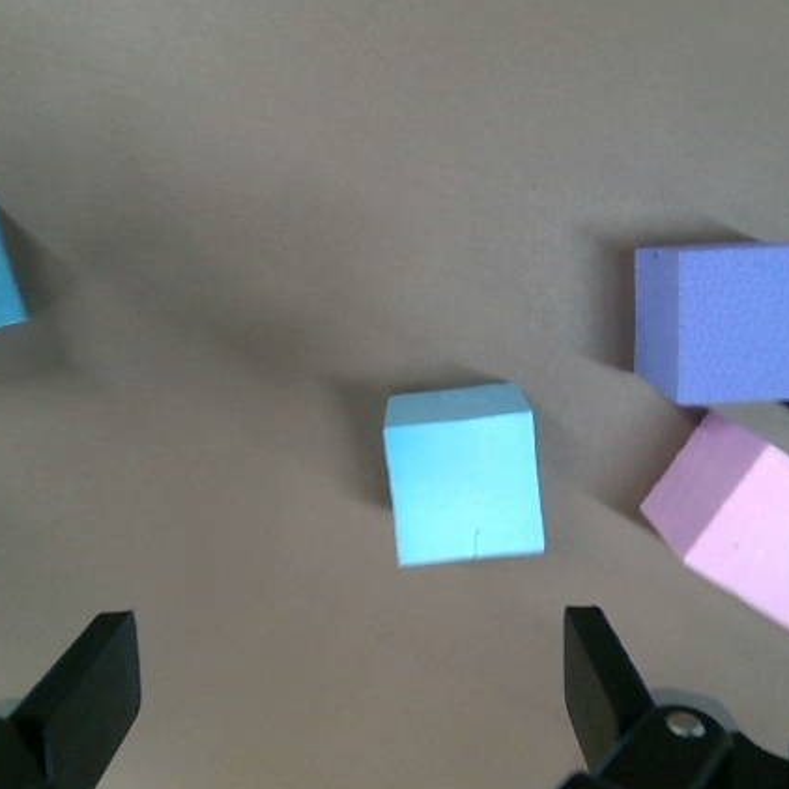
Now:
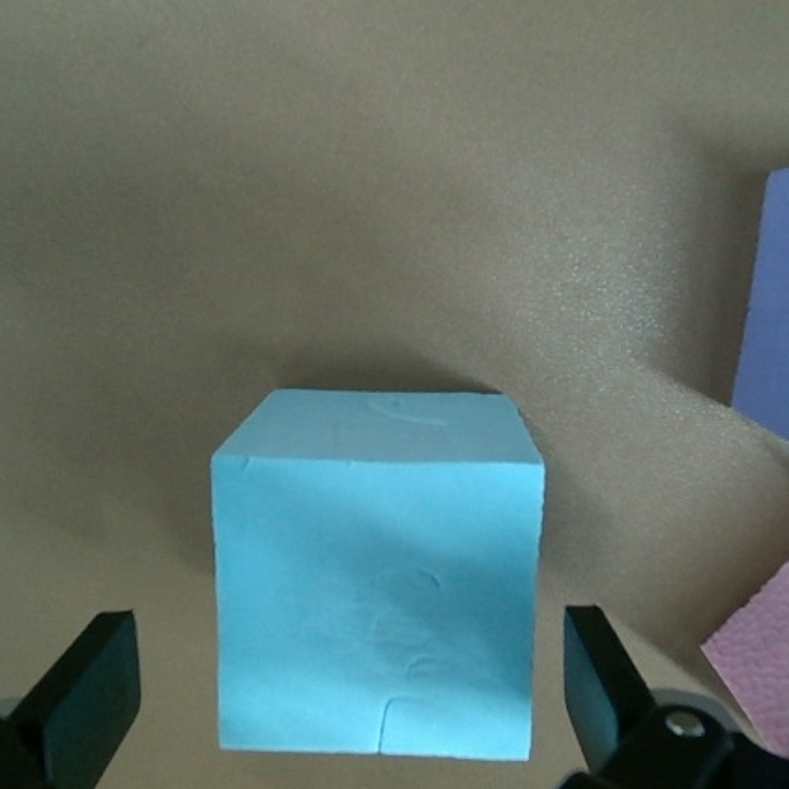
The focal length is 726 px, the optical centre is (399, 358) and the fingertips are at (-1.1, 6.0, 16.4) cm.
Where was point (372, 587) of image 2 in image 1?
[461, 478]
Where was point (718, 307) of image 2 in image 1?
[620, 321]
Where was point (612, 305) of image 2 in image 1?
[563, 328]
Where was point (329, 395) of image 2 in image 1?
[420, 395]
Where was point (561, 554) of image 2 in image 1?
[556, 463]
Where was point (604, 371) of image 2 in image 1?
[564, 363]
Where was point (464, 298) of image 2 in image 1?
[485, 335]
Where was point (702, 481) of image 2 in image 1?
[625, 415]
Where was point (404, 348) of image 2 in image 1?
[457, 365]
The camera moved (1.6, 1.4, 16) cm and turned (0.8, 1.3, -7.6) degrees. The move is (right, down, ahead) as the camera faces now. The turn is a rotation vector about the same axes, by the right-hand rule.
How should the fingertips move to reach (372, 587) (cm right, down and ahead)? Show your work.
In image 1: (461, 478)
Lens distortion: small
Without the rotation = (461, 478) rotated by (-0.8, -1.3, 7.6) degrees = (428, 494)
Shift in y = 494 - 587 = -93 px
Pixels from centre = 494 - 358 = 136 px
Depth = (focal length * move down - pixels from centre * move ahead) / shift = (726 * 1.4 - 136 * 16) / (-93) = (1016.4 - 2176) / (-93) = -1159.6 / (-93) = 12.5 cm
Right of the camera = (x - centre x) * depth / focal length = (372 - 399) * 12.5 / 726 = -0.5 cm
Down from the camera = (y - centre y) * depth / focal length = (587 - 358) * 12.5 / 726 = 3.9 cm
Offset = (right, down, depth) - fingertips = (-0.5, 3.9, 12.5) - (-1.1, 6.0, 16.4) = (0.6, -2.1, -3.9) cm
Would the fingertips close on that exact spot? no
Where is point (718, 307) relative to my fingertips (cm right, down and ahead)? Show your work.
In image 1: (620, 321)
Lens distortion: small
Without the rotation = (620, 321) rotated by (-0.8, -1.3, 7.6) degrees = (604, 360)
Shift in x = 604 - 718 = -114 px
Pixels from centre = 604 - 399 = 205 px
Depth = (focal length * move right - pixels from centre * move ahead) / shift = (726 * 1.6 - 205 * 16) / (-114) = (1161.6 - 3280) / (-114) = -2118.4 / (-114) = 18.6 cm
Right of the camera = (x - centre x) * depth / focal length = (718 - 399) * 18.6 / 726 = 8.2 cm
Down from the camera = (y - centre y) * depth / focal length = (307 - 358) * 18.6 / 726 = -1.3 cm
Offset = (right, down, depth) - fingertips = (8.2, -1.3, 18.6) - (-1.1, 6.0, 16.4) = (9.3, -7.3, 2.2) cm
Would the fingertips close on that exact spot? no
